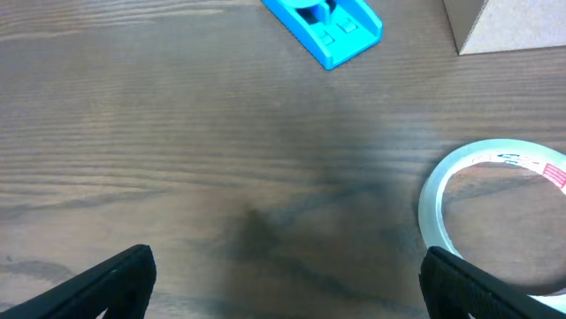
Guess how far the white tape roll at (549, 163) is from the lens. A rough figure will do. Depth: 16 cm.
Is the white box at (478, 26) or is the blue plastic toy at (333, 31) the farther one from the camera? That's the blue plastic toy.
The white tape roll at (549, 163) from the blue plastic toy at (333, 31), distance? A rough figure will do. Best guess: 16 cm.
